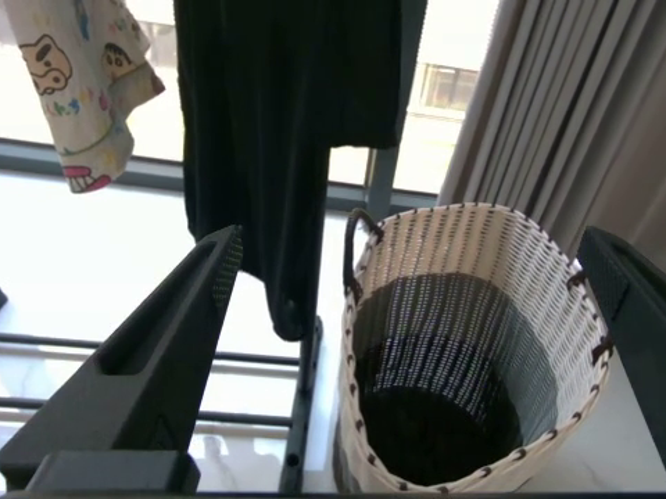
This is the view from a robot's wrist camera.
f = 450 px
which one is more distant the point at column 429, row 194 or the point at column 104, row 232 The point at column 429, row 194
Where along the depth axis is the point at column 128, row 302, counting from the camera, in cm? 114 centimetres
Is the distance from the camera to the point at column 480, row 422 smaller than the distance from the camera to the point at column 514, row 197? Yep
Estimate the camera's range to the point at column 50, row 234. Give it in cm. 127 centimetres
